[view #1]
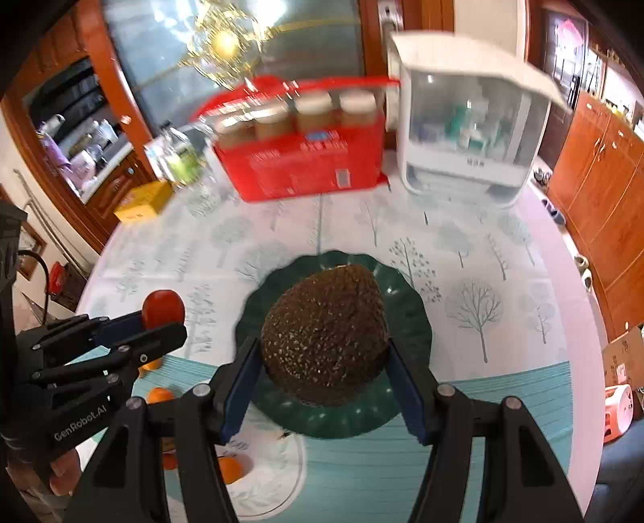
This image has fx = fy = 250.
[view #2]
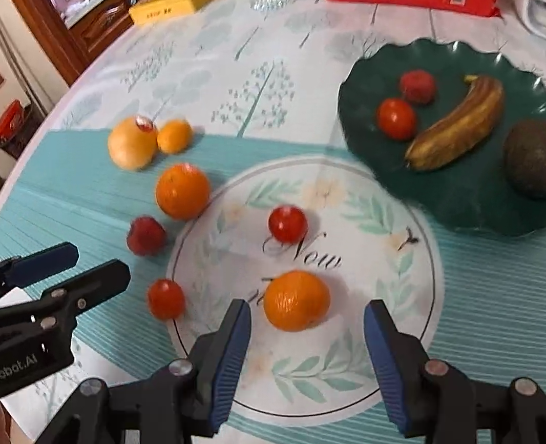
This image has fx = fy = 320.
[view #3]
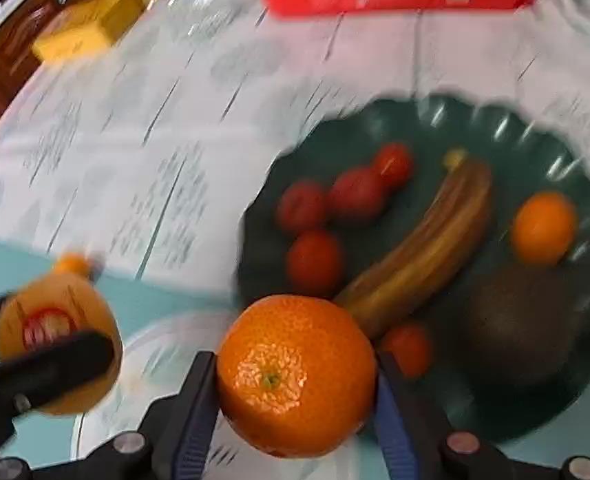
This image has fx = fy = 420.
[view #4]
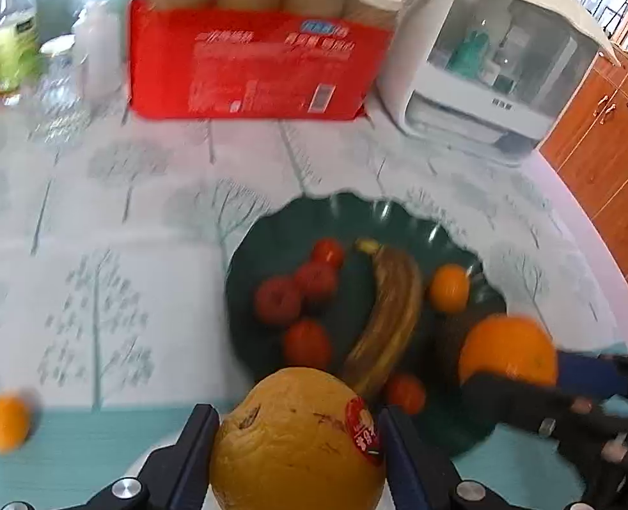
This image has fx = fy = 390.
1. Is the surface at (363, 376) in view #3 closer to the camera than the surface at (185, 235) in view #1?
Yes.
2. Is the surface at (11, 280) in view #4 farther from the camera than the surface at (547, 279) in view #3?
Yes.
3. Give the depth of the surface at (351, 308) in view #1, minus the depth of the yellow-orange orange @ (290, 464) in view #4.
20 millimeters.
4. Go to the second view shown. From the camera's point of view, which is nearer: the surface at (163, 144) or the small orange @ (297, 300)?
The small orange @ (297, 300).
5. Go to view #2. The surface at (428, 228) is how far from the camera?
~207 millimeters.
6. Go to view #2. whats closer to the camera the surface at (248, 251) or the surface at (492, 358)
The surface at (492, 358).
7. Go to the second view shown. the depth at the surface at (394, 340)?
~88 millimeters.
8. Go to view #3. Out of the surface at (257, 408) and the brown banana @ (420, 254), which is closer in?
The surface at (257, 408).
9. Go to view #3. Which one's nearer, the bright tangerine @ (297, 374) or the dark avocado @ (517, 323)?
The bright tangerine.
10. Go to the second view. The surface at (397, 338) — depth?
~89 millimeters.
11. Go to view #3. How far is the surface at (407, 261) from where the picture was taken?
~214 millimeters.
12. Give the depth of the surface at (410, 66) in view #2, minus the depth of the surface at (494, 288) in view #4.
-59 millimeters.
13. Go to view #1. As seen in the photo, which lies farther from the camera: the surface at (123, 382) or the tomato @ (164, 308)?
The tomato @ (164, 308).
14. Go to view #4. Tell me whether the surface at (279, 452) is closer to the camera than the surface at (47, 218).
Yes.
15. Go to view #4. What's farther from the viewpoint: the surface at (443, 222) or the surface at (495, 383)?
The surface at (443, 222).
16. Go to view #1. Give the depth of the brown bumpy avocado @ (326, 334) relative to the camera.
~100 millimeters.
